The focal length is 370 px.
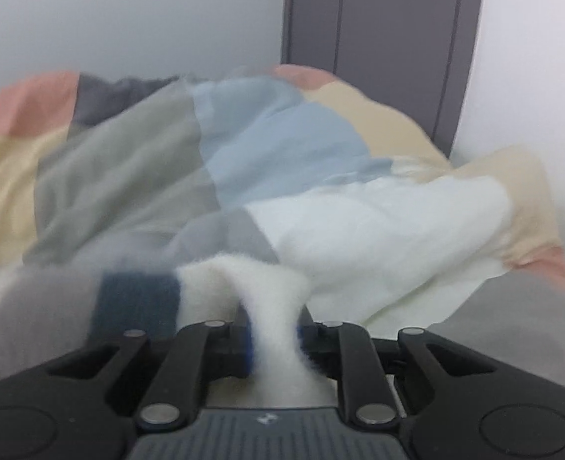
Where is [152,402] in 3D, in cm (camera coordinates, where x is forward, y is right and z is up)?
(6.0, -2.4, -3.2)

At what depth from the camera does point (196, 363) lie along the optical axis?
0.075 m

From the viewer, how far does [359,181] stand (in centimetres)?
27.8

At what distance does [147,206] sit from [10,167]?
180 mm

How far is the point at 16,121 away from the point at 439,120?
2.793ft

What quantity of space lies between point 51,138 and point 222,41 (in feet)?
3.944

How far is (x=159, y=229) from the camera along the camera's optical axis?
0.223m

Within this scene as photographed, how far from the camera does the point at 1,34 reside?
2.992ft

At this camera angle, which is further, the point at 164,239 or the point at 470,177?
the point at 470,177

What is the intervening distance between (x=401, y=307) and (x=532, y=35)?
656 mm

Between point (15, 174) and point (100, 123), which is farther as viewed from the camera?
point (100, 123)

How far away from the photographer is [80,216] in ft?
0.838

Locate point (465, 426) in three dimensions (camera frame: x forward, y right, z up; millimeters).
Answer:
(51, 31, -33)

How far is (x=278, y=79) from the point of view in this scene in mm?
474

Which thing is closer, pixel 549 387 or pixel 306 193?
pixel 549 387

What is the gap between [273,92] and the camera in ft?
1.453

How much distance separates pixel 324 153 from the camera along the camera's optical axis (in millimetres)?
335
